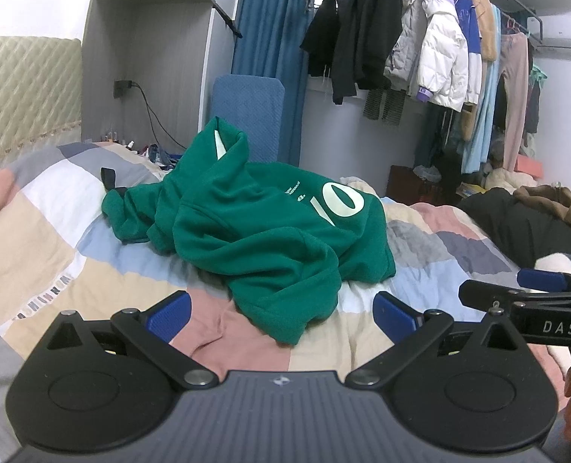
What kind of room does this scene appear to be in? It appears to be a bedroom with clothes hanging at the back.
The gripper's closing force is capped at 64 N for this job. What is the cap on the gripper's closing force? 64 N
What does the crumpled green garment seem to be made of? Soft fabric
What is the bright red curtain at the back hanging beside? The curtain is blue, not red; it hangs beside a grey panel.
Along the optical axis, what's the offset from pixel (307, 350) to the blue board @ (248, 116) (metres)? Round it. 1.14
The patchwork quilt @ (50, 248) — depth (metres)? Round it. 0.42
